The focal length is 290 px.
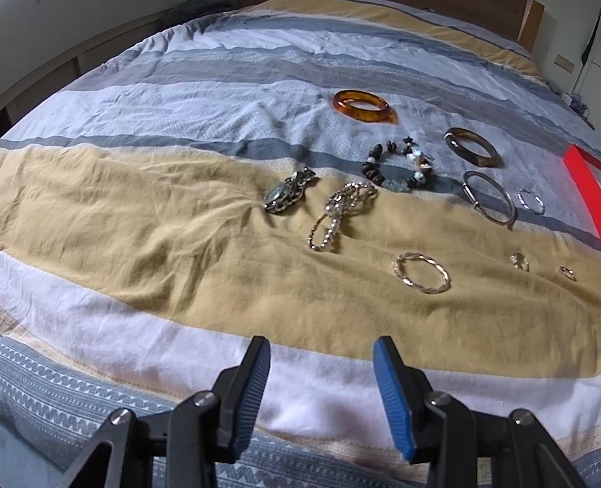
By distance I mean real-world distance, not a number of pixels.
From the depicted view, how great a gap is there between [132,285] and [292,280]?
0.115 metres

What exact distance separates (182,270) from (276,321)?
0.076m

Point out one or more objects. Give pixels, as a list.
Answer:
- tangled sparkly chain (340, 215)

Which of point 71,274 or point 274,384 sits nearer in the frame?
point 274,384

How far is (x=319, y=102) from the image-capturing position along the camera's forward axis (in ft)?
1.118

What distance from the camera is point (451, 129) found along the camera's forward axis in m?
0.321

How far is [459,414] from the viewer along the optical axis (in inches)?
2.39

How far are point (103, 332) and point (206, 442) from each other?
13.8 cm

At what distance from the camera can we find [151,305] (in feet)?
0.571

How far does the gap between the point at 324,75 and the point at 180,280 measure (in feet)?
1.333

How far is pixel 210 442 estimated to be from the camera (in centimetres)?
6.1

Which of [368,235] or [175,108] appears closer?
[368,235]

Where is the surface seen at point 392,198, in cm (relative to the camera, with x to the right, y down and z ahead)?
(7.6, -3.9, 23.5)

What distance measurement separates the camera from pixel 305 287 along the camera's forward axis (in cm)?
17.6

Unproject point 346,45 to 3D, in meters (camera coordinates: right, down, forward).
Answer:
(0.107, -0.517, 0.623)

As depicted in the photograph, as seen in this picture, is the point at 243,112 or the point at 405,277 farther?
the point at 243,112

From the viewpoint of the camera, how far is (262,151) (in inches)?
10.70

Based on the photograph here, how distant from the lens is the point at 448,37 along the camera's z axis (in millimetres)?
967
